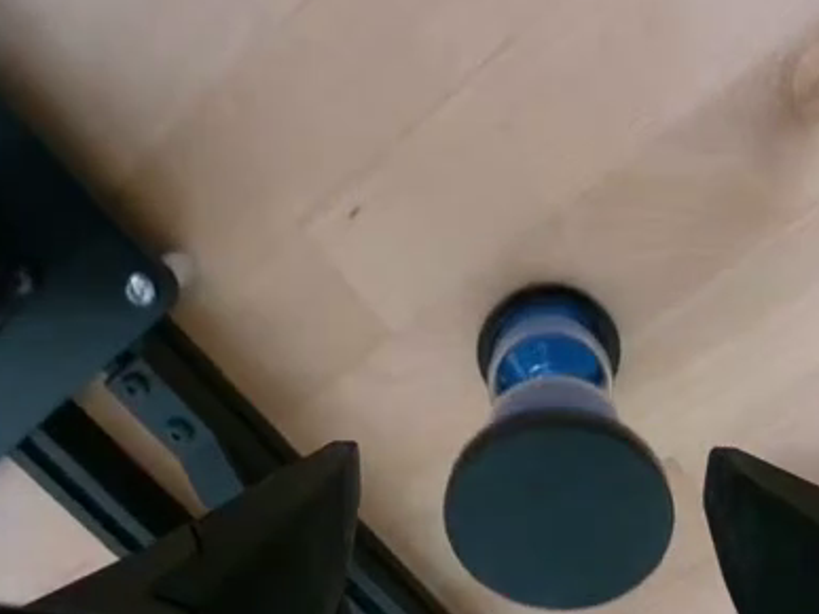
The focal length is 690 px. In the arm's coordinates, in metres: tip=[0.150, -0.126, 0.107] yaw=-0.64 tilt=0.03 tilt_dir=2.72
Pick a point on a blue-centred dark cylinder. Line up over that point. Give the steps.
Blue-centred dark cylinder: pixel (555, 475)
Going straight down, the gripper lands at: (524, 421)
Offset right in the picture: about 0.006 m
Offset up in the picture: about -0.010 m
Picture right, in the arm's axes = (cos(yaw), sin(yaw)) = (cos(-0.64), sin(-0.64)) = (0.802, -0.597)
Picture up, in the arm's axes = (-sin(yaw), cos(yaw)) = (0.597, 0.802)
Move = offset right * picture right + offset up * picture up = 0.006 * (0.802, -0.597) + (-0.010) * (0.597, 0.802) = (-0.001, -0.012) m
New position = tip + move = (0.150, -0.126) + (-0.001, -0.012) = (0.149, -0.138) m
Distance to move = sqrt((-0.001)^2 + (-0.012)^2) = 0.012 m
Lined up before the move (within 0.02 m)? 0.012 < 0.02, so yes
